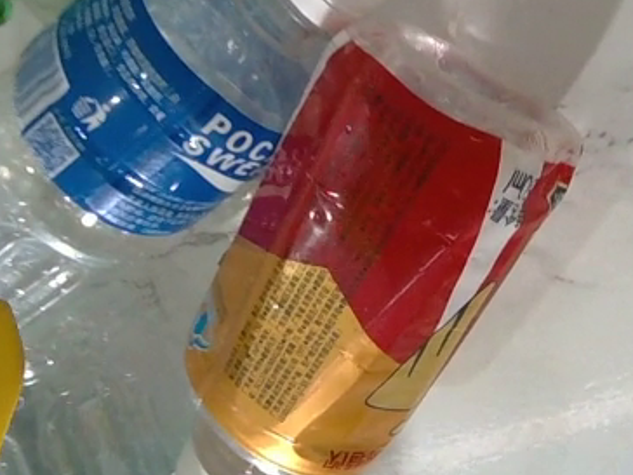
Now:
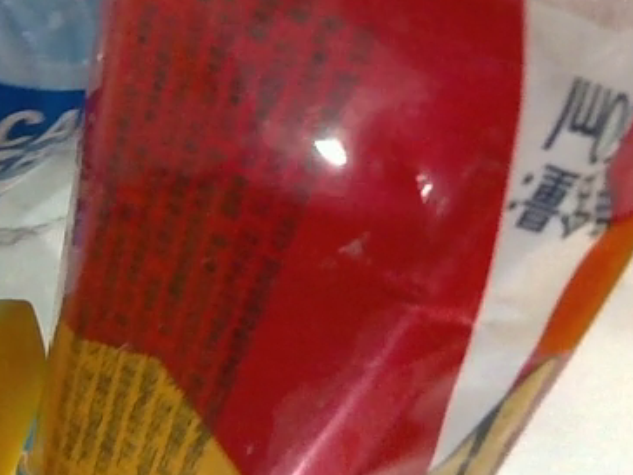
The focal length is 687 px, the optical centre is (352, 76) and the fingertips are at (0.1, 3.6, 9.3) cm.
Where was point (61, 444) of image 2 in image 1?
[259, 312]
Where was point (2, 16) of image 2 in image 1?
[263, 93]
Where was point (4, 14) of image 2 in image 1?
[263, 92]
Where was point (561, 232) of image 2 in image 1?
[505, 223]
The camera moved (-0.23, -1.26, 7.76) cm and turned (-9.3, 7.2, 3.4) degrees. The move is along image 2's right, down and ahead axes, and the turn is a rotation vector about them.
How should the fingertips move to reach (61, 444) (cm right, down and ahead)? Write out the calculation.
In image 1: (259, 312)
Lens distortion: small
Without the rotation = (259, 312) rotated by (9.3, -7.2, -3.4) degrees = (186, 204)
Shift in y = 204 - 444 = -240 px
Pixels from centre = 204 - 76 = 128 px
Depth = (focal length * move down - pixels from centre * move ahead) / shift = (687 * (-1.26) - 128 * 7.76) / (-240) = (-865.62 - 993.28) / (-240) = -1858.9 / (-240) = 7.7 cm
Right of the camera = (x - centre x) * depth / focal length = (61 - 352) * 7.7 / 687 = -3.3 cm
Down from the camera = (y - centre y) * depth / focal length = (444 - 76) * 7.7 / 687 = 4.1 cm
From the fingertips = (right, down, depth) - fingertips = (-3.3, 4.1, 7.7) - (0.1, 3.6, 9.3) = (-3.4, 0.5, -1.6) cm
Would the fingertips close on that exact spot? maybe
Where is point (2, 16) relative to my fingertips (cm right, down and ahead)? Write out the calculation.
In image 1: (263, 93)
Lens distortion: small
Without the rotation = (263, 93) rotated by (9.3, -7.2, -3.4) degrees = (170, -12)
Shift in x = 170 - 2 = 168 px
Pixels from centre = 170 - 352 = -182 px
Depth = (focal length * move right - pixels from centre * move ahead) / shift = (687 * (-0.23) - (-182) * 7.76) / 168 = (-158.01 - (-1412.32)) / 168 = 1254.31 / 168 = 7.5 cm
Right of the camera = (x - centre x) * depth / focal length = (2 - 352) * 7.5 / 687 = -3.8 cm
Down from the camera = (y - centre y) * depth / focal length = (16 - 76) * 7.5 / 687 = -0.7 cm
From the fingertips = (right, down, depth) - fingertips = (-3.8, -0.7, 7.5) - (0.1, 3.6, 9.3) = (-3.9, -4.3, -1.8) cm
Would the fingertips close on that exact spot? no
